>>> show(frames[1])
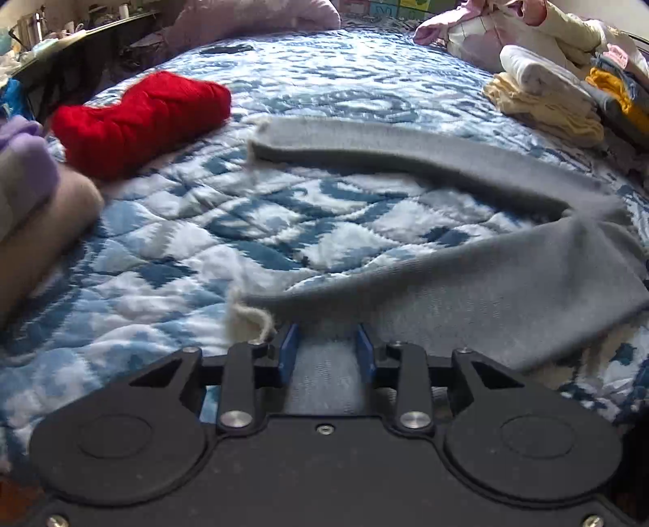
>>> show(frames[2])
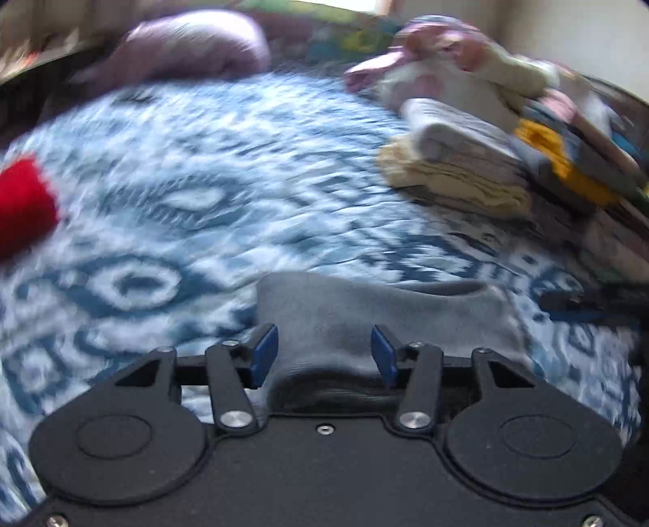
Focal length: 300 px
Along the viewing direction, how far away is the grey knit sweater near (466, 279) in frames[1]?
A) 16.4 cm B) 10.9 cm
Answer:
A)
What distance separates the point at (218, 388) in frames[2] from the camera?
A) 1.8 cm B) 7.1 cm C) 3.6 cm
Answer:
B)
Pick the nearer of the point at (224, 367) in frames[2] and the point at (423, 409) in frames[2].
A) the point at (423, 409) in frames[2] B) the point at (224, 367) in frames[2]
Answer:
A)
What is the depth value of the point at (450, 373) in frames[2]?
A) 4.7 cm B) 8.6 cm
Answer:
B)
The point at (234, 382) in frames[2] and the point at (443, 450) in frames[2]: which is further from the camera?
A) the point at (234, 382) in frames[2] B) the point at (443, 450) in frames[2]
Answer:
A)
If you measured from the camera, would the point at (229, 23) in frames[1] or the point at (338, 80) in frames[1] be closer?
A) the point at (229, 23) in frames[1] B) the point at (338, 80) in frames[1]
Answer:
B)
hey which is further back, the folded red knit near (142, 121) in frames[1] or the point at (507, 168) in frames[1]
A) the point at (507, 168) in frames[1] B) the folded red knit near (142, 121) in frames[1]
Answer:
A)
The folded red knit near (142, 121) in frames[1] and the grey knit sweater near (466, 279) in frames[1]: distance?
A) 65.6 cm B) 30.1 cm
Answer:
B)
